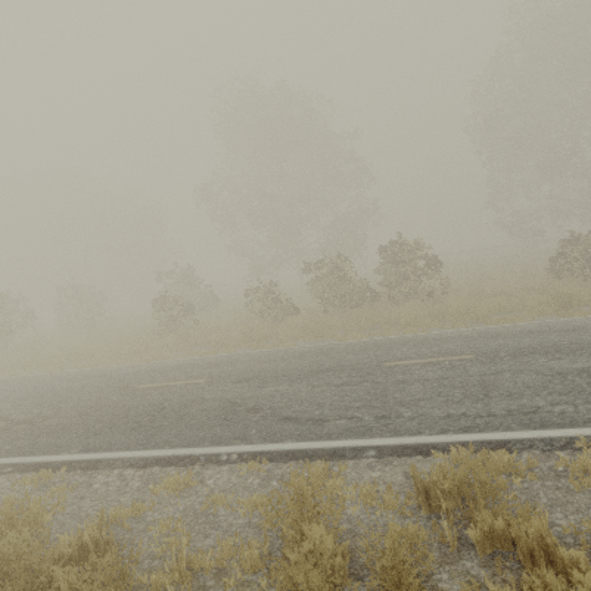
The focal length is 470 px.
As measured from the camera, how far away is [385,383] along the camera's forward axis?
895cm

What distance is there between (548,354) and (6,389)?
13814 mm

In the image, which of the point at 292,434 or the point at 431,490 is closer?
the point at 431,490

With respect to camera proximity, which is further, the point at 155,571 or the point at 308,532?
the point at 155,571

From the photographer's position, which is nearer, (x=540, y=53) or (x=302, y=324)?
(x=302, y=324)

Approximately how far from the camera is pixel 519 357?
30.7ft

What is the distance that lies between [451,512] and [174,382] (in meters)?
7.84

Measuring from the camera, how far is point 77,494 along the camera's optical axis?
6.83 metres

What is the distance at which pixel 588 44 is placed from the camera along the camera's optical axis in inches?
1227

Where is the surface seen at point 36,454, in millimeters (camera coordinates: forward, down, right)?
(8148, 2615, -4370)

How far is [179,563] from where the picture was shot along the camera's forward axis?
4.72 meters

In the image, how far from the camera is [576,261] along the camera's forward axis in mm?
19632

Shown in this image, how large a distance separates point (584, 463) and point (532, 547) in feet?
6.28

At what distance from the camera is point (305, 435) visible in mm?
7298

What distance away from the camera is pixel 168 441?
7.85 meters

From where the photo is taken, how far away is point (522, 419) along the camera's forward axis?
22.2 ft

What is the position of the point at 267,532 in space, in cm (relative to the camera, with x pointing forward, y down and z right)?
(530, 241, -31)

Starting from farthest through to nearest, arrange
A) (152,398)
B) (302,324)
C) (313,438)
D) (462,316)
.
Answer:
(302,324), (462,316), (152,398), (313,438)

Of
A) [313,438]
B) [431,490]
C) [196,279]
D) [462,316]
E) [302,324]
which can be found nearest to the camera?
[431,490]

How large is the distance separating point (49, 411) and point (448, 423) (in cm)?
826

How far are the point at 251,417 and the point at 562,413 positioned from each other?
457 centimetres

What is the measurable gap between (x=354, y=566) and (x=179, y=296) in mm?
17995
